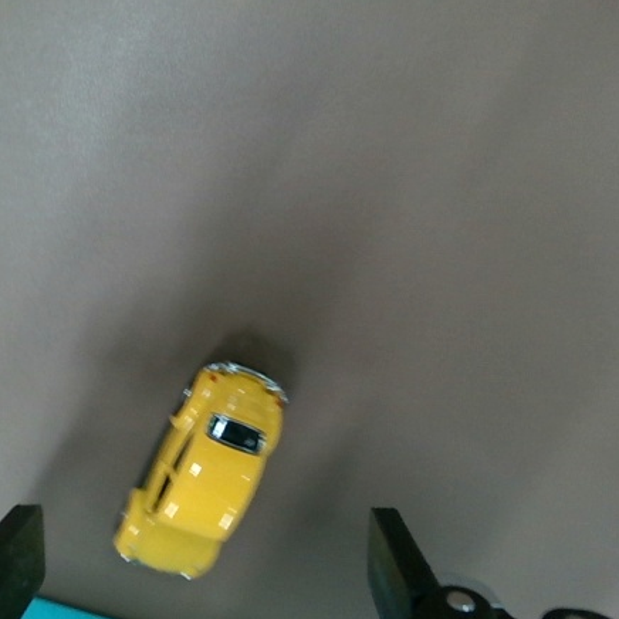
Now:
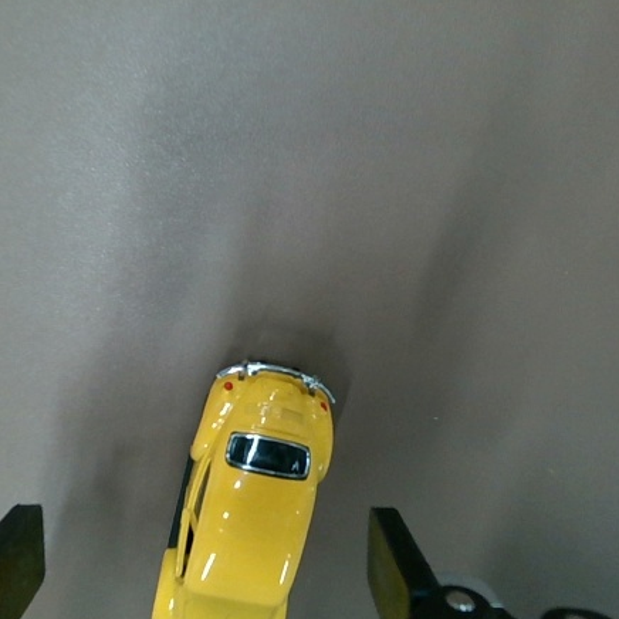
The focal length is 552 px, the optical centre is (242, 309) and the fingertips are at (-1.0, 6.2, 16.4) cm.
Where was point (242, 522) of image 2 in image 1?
[209, 480]
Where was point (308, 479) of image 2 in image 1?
[260, 454]
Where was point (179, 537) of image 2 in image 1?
[152, 481]
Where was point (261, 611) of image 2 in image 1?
[208, 543]
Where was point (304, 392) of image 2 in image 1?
[266, 391]
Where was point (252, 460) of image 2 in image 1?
[222, 435]
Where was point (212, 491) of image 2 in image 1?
[190, 454]
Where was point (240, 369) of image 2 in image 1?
[223, 367]
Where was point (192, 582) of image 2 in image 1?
[161, 517]
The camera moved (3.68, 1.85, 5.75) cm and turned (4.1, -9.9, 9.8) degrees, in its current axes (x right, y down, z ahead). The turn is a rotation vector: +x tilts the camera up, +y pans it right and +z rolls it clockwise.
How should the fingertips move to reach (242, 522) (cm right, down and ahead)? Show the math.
In image 1: (209, 480)
Lens distortion: small
Corrected for the turn = (209, 480) rotated by (-4.1, 9.9, -9.8) degrees = (339, 521)
Parallax in x = 339 - 242 = 97 px
Pixels from centre = 339 - 242 = 97 px
Depth = (focal length * move right - pixels from centre * move ahead) / parallax = (552 * 3.68 - 97 * 5.75) / 97 = (2031.36 - 557.75) / 97 = 1473.61 / 97 = 15.2 cm
Right of the camera = (x - centre x) * depth / focal length = (242 - 242) * 15.2 / 552 = 0.0 cm
Down from the camera = (y - centre y) * depth / focal length = (522 - 309) * 15.2 / 552 = 5.9 cm
Offset = (right, down, depth) - fingertips = (0.0, 5.9, 15.2) - (-1.0, 6.2, 16.4) = (1.0, -0.3, -1.2) cm
Between the fingers? yes
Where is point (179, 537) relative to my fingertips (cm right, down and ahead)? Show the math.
In image 1: (152, 481)
Lens distortion: small
Corrected for the turn = (152, 481) rotated by (-4.1, 9.9, -9.8) degrees = (281, 529)
Parallax in x = 281 - 179 = 102 px
Pixels from centre = 281 - 242 = 39 px
Depth = (focal length * move right - pixels from centre * move ahead) / parallax = (552 * 3.68 - 39 * 5.75) / 102 = (2031.36 - 224.25) / 102 = 1807.11 / 102 = 17.7 cm
Right of the camera = (x - centre x) * depth / focal length = (179 - 242) * 17.7 / 552 = -2.0 cm
Down from the camera = (y - centre y) * depth / focal length = (537 - 309) * 17.7 / 552 = 7.3 cm
Offset = (right, down, depth) - fingertips = (-2.0, 7.3, 17.7) - (-1.0, 6.2, 16.4) = (-1.0, 1.1, 1.3) cm
Between the fingers? maybe
